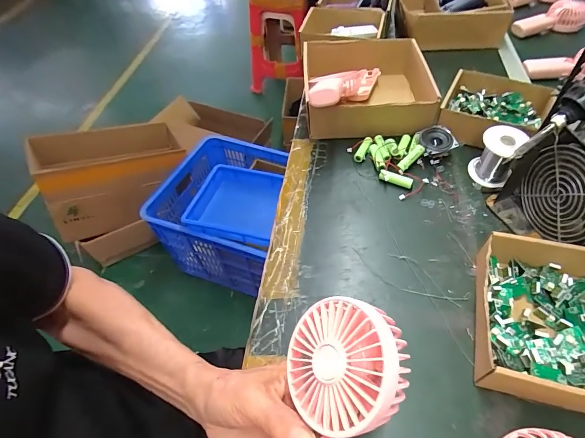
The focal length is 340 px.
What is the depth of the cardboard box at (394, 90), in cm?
58.3
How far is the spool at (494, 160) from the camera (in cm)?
49.8
